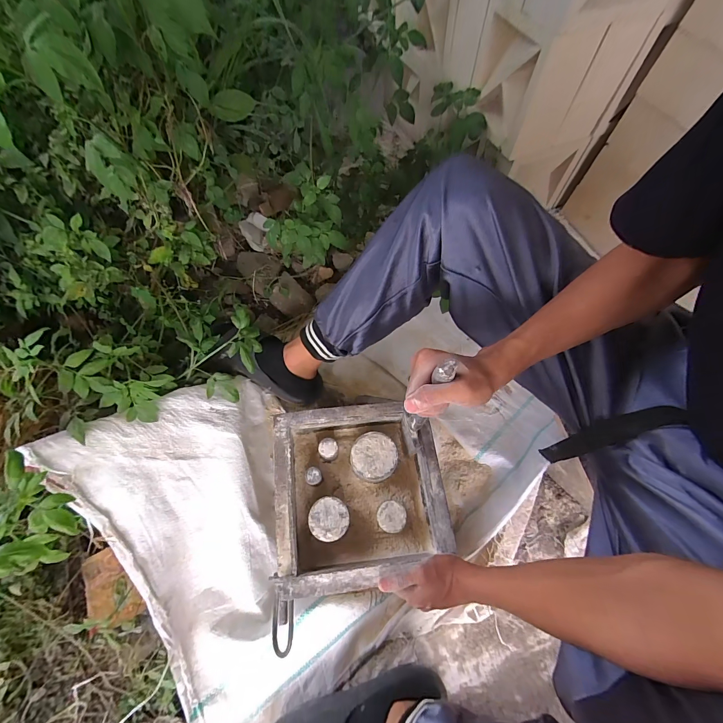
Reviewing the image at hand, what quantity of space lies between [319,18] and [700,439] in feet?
3.355

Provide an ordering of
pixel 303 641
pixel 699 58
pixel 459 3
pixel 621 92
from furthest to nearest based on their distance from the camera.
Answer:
pixel 459 3, pixel 621 92, pixel 699 58, pixel 303 641

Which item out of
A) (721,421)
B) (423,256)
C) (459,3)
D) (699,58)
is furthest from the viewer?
(459,3)

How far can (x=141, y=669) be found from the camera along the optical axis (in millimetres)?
460

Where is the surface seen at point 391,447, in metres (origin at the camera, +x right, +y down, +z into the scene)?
(0.047, 0.137, 0.520)

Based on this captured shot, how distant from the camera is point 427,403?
29.9 centimetres

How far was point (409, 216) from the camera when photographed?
1.325ft

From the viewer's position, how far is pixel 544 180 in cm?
80.7

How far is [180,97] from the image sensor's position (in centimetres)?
52.7

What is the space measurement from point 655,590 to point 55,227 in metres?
0.763

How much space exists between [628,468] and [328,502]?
37.0 cm

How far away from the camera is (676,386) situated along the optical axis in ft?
1.095

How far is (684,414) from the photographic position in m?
0.320

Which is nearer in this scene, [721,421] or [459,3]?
[721,421]

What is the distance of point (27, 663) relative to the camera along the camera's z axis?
474mm

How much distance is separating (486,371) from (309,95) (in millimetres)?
633

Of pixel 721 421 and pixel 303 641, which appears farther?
pixel 303 641

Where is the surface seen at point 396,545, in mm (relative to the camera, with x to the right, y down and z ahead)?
(53, 280, 500)

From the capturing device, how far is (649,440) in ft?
1.124

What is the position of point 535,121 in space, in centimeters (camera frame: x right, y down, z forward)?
(34.2, -47.4, 64.6)

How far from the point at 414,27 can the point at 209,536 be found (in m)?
1.158

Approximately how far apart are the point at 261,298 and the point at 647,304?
675 mm

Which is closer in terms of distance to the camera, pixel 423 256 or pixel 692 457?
pixel 692 457
